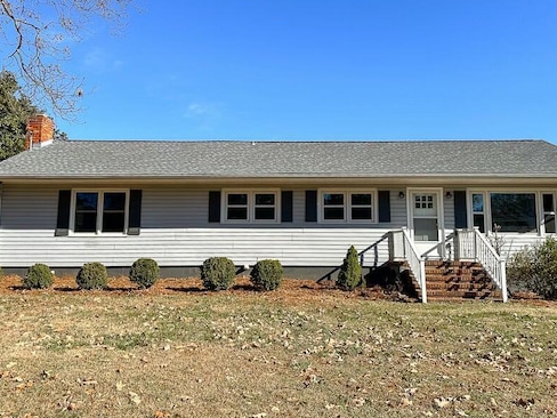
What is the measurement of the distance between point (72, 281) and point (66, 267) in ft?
2.71

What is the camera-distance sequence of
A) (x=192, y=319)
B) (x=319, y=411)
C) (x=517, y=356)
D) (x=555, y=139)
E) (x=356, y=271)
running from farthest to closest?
1. (x=555, y=139)
2. (x=356, y=271)
3. (x=192, y=319)
4. (x=517, y=356)
5. (x=319, y=411)

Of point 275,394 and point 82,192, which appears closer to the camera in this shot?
point 275,394

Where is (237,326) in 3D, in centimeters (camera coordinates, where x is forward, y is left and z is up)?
(786, 65, -187)

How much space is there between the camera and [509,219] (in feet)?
45.7

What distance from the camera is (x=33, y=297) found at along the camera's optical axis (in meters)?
10.7

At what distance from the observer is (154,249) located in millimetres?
14088

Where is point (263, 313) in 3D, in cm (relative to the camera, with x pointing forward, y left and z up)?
(903, 28, -192)

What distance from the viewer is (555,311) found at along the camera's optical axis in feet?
32.3

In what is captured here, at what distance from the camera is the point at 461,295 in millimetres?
11554

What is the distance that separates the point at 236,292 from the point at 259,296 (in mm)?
773

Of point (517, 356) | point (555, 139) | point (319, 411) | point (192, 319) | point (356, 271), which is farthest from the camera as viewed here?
point (555, 139)

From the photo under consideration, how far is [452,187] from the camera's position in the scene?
13943 millimetres

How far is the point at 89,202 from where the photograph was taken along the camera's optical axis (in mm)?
14197

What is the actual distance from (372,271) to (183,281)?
210 inches

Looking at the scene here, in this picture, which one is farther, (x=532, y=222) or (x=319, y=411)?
(x=532, y=222)

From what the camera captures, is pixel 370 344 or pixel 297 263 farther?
pixel 297 263

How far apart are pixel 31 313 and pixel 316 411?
6413 mm

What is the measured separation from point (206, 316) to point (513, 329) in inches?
201

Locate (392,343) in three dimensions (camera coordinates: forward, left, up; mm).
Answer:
(6847, -1598, -1881)

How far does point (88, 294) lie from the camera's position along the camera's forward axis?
1145 cm

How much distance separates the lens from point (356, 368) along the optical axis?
18.4ft

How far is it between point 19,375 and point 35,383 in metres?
0.38
